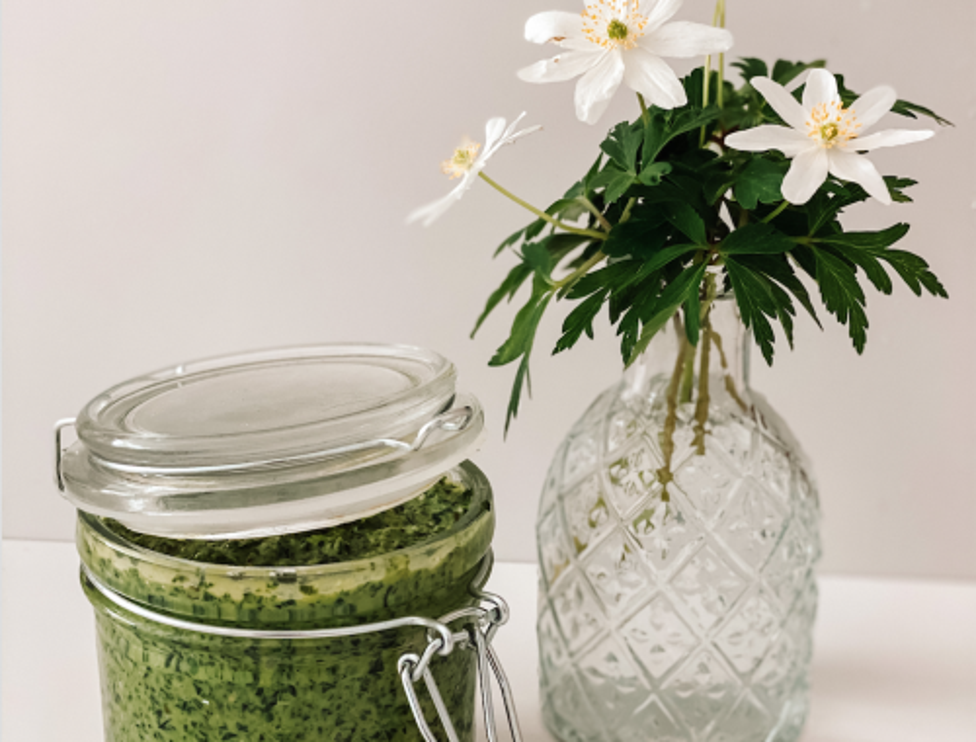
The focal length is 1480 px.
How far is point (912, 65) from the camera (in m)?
0.459
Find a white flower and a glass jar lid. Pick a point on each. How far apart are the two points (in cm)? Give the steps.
White flower: pixel (824, 135), depth ≈ 32.3 cm
Glass jar lid: pixel (268, 442), depth ≈ 32.1 cm
Difference across the image ≈ 13.9 cm
Depth difference = 32.3 − 32.1 = 0.2 cm
Straight-line distance = √(difference across the image² + depth difference²) = √(13.9² + 0.2²) = 13.9 cm
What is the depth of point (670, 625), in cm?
37.7
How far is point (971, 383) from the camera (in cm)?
48.5
